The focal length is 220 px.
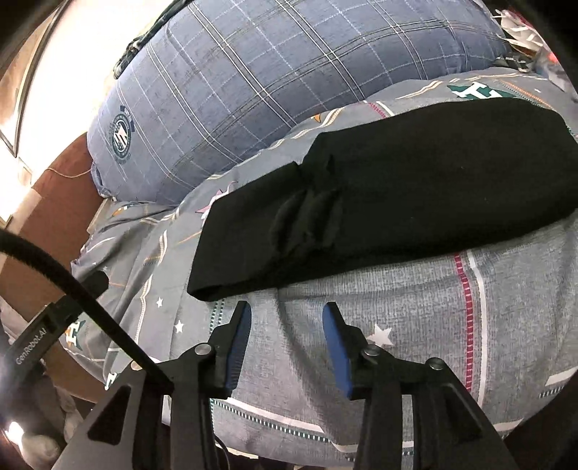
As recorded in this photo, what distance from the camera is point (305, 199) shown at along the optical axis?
18.4 centimetres

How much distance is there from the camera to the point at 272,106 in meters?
0.387

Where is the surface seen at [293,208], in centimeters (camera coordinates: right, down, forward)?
(0.6, -3.4, 18.1)

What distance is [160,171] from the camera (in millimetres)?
508

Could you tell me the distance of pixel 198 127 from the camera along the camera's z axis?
428 mm

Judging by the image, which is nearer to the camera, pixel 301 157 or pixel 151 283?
pixel 301 157

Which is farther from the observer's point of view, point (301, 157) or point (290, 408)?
point (301, 157)

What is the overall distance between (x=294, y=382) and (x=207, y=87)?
20.98 inches

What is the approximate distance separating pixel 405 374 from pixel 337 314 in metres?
0.048

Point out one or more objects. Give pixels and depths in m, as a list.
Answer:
- folded pants (390,188): 0.155 m

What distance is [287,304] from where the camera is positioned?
6.91 inches

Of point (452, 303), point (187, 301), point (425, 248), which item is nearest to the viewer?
point (452, 303)

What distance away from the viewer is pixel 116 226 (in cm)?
52.1

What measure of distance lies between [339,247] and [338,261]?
0.010 meters

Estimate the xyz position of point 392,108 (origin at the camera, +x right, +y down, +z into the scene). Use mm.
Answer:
(138, -183, 222)

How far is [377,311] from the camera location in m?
0.135

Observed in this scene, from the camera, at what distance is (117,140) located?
46.4 centimetres

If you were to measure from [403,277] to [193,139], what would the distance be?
1.686 feet
